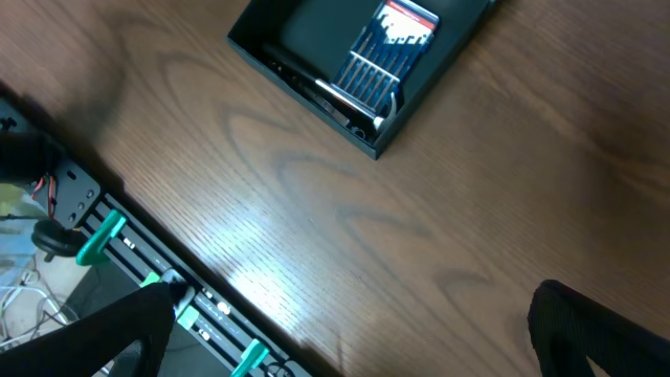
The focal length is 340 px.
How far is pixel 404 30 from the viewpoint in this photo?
39.6 centimetres

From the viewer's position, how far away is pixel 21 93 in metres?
0.466

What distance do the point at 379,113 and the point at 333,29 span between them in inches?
4.87

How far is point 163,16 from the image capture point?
445 mm

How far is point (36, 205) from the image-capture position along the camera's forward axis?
0.439m

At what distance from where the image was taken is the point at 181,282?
1.311 ft

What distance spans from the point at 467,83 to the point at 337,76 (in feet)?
0.500

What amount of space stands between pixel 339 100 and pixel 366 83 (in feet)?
0.126

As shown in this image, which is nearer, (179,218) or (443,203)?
(443,203)

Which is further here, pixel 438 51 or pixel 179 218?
pixel 179 218

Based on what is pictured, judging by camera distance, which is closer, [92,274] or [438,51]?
[438,51]

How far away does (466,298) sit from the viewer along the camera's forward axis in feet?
1.260

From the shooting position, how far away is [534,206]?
38.0cm

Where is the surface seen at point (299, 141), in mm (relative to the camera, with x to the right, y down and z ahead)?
(-39, -55, 416)

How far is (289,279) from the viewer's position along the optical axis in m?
0.410

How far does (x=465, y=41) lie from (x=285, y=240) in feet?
1.014

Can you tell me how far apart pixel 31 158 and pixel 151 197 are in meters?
0.137

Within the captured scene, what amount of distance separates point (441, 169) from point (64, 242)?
1.496 feet

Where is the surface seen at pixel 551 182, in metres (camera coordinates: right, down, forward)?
(0.247, -0.005, 0.379)

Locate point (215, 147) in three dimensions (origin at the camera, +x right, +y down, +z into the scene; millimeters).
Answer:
(-148, -50, 429)

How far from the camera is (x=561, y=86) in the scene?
15.09 inches
